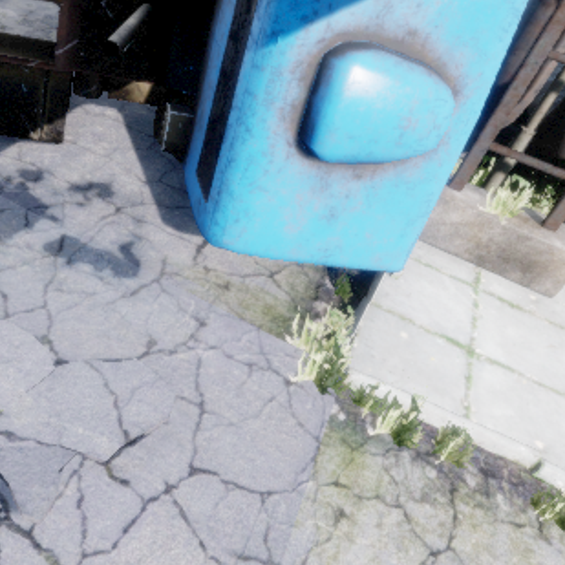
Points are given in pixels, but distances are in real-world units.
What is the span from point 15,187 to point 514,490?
4.85 m

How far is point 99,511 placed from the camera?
3.51 meters

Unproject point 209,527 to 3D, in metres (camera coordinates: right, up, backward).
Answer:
(-0.48, -1.47, -3.70)

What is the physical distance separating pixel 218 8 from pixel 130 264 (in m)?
2.48

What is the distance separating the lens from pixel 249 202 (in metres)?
4.43

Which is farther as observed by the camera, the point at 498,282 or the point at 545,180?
the point at 545,180

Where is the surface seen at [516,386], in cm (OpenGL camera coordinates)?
(195, -86, -562)

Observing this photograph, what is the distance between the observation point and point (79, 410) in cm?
386

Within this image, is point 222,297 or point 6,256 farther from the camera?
point 222,297

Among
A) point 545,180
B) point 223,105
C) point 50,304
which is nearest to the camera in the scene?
point 50,304

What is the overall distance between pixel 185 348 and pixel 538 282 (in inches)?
160

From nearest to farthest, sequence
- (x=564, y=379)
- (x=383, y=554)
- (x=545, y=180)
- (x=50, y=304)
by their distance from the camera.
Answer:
1. (x=383, y=554)
2. (x=50, y=304)
3. (x=564, y=379)
4. (x=545, y=180)

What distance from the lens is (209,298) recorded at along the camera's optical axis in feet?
16.7

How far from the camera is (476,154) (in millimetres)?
6406

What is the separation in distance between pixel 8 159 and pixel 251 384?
3365mm

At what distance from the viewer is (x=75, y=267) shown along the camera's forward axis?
15.7ft

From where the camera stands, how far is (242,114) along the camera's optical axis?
4150mm

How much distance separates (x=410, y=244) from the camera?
5072 mm

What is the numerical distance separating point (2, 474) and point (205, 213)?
7.93 ft

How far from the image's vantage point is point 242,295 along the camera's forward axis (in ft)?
17.3

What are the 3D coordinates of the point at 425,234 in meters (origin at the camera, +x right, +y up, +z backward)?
(1.51, 0.56, -6.82)

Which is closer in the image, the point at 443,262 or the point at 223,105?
the point at 223,105

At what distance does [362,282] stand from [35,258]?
3.12m
